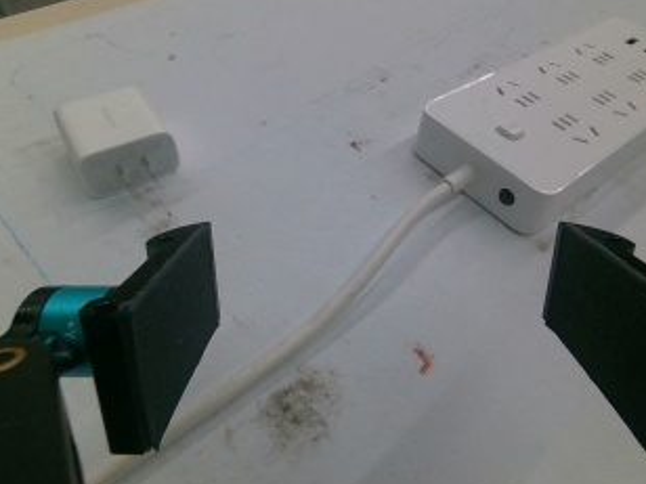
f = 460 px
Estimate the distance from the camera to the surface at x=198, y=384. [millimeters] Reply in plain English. The distance from the camera to the surface at x=198, y=384 comes out to 176 mm.
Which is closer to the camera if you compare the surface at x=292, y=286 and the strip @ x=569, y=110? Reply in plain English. Between the surface at x=292, y=286 and the strip @ x=569, y=110, the one more in the foreground is the surface at x=292, y=286.
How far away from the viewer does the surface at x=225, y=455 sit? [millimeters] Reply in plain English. Looking through the camera, the surface at x=225, y=455 is about 160 mm away.
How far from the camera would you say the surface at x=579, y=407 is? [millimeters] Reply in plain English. From the viewpoint of this photo, the surface at x=579, y=407 is 174 mm away.
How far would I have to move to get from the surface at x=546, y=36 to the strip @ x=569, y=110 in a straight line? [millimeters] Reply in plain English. As the crow flies, the surface at x=546, y=36 to the strip @ x=569, y=110 is 157 mm.
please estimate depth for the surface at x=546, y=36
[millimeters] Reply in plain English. In this image, the depth of the surface at x=546, y=36 is roughly 368 mm.
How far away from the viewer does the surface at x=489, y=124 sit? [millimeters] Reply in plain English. Judging by eye, the surface at x=489, y=124 is 238 mm from the camera.
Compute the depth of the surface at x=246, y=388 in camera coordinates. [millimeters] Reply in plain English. The camera sees the surface at x=246, y=388 at a depth of 176 mm.
